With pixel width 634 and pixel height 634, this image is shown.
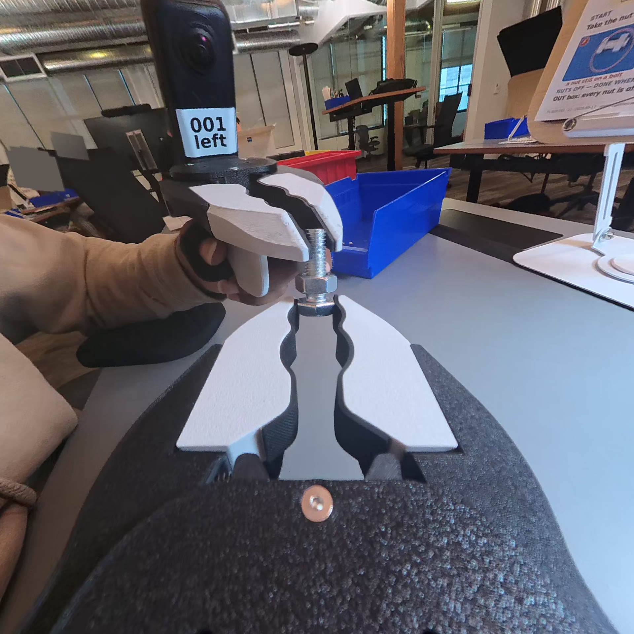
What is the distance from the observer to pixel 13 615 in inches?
5.82

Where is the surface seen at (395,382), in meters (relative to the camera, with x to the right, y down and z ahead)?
(0.024, 0.020, 0.080)

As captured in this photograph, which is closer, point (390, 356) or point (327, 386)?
point (390, 356)

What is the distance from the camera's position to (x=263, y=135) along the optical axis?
129.9 cm

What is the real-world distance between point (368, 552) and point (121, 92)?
24.408 feet

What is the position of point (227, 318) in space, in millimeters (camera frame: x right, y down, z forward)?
(-126, 3, 374)

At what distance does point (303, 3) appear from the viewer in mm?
4571

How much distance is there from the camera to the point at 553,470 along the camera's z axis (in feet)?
0.54

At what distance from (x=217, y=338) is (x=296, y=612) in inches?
12.79

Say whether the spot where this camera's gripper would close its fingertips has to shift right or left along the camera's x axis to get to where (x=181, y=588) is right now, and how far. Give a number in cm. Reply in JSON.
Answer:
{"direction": "left", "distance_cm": 2.0}

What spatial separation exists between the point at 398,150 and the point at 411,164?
3.290ft

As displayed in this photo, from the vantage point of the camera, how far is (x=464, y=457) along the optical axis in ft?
0.20

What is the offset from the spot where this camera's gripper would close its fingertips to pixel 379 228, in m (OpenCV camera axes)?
(0.084, -0.111, 0.213)

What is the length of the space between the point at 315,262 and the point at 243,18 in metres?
6.71

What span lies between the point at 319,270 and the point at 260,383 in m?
0.06

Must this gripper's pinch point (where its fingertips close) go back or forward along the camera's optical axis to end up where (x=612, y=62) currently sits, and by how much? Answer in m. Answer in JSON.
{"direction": "forward", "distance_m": 0.119}

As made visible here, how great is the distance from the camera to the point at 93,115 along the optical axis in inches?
195.39

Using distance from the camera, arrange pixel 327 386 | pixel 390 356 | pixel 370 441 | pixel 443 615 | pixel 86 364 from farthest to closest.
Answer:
pixel 86 364 → pixel 327 386 → pixel 390 356 → pixel 370 441 → pixel 443 615

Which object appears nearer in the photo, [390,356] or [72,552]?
[72,552]

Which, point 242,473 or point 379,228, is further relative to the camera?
point 379,228

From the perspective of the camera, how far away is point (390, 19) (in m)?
3.40

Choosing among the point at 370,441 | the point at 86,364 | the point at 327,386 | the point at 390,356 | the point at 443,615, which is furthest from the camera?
the point at 86,364

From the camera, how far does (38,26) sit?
11.866 ft

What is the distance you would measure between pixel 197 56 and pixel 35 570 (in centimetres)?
32.4

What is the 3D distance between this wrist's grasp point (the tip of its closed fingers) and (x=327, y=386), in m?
0.13

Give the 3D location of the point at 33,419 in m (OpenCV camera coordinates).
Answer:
(-0.229, 0.083, 0.215)

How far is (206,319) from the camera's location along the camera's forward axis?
34.6 cm
